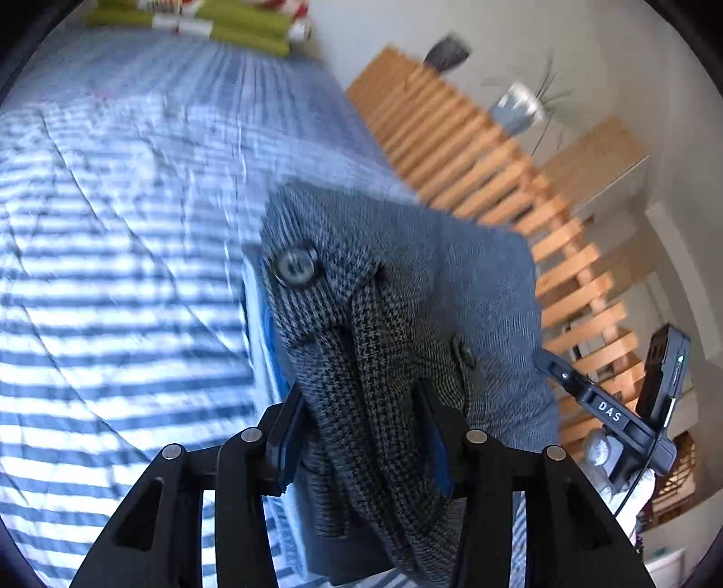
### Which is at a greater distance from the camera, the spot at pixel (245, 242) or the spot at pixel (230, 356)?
spot at pixel (245, 242)

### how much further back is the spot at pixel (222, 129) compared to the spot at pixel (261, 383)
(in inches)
6.0

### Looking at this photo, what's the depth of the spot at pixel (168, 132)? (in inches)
11.8

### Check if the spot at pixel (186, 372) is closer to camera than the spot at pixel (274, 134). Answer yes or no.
Yes.

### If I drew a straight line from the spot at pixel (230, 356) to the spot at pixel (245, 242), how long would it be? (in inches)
5.6

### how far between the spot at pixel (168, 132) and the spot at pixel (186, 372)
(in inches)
15.1

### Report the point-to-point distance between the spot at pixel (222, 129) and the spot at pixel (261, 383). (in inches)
17.7

